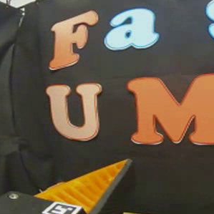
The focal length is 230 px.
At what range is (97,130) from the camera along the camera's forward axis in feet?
2.961

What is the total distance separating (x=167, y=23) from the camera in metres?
0.766

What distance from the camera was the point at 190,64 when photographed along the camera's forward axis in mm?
724

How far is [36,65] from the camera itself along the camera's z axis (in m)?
1.108

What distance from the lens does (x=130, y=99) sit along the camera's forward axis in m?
0.831

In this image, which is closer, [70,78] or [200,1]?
[200,1]

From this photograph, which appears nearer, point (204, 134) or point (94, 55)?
point (204, 134)

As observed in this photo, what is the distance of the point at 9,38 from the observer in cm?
113.3

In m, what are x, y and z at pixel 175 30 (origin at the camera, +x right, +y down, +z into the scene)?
(0.229, -0.303, 0.750)

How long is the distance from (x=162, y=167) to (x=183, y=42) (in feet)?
1.640

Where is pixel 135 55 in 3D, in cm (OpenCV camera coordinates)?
(9.9, -21.2, 82.4)

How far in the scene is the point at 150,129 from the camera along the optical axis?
2.603 feet

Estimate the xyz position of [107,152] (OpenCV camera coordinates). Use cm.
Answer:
(-0.7, 19.8, 88.3)

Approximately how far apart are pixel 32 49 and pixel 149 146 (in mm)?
776

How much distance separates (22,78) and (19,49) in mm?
182

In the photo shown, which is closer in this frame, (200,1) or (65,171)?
(200,1)

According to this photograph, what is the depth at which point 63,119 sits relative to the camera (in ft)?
3.261

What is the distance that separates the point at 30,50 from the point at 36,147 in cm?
52.8

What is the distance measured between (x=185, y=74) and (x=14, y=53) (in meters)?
0.883

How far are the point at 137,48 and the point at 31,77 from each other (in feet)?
1.847

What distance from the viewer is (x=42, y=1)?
109.6 cm
